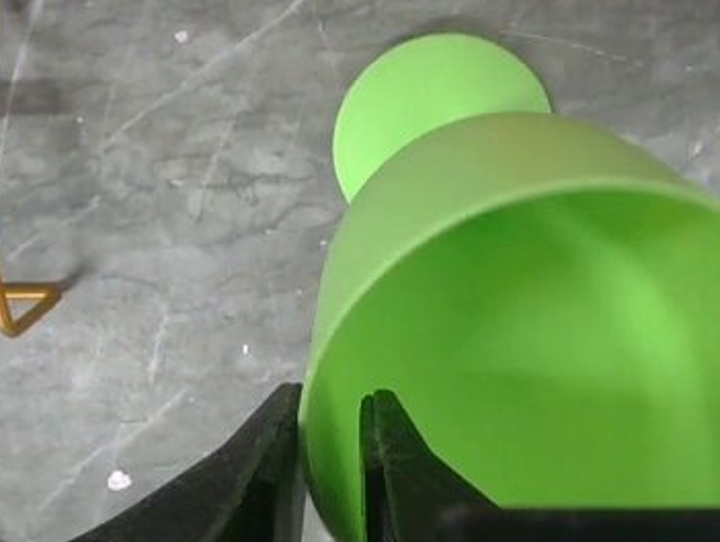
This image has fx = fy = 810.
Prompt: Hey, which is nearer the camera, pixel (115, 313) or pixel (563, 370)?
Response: pixel (563, 370)

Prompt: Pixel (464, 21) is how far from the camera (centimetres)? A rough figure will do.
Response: approx. 27 cm

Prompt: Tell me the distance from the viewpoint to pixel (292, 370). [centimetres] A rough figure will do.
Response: approx. 31 cm

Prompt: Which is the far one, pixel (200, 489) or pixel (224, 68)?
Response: pixel (224, 68)

